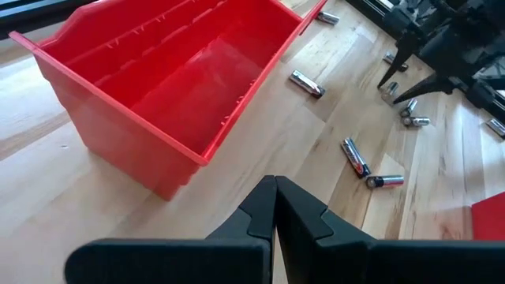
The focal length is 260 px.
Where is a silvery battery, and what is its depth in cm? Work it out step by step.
Pixel: (298, 78)
Edge pixels: (292, 73), (322, 95)
Apparent size = sqrt((322 - 292)**2 + (95 - 73)**2) = 37 px
Physical size ~ 4.9 cm
Distance from the camera = focal length * physical size / apparent size = 260 * 4.9 / 37 = 34.4 cm
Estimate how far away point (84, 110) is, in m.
0.141
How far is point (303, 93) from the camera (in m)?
0.338
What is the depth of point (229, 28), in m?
0.331
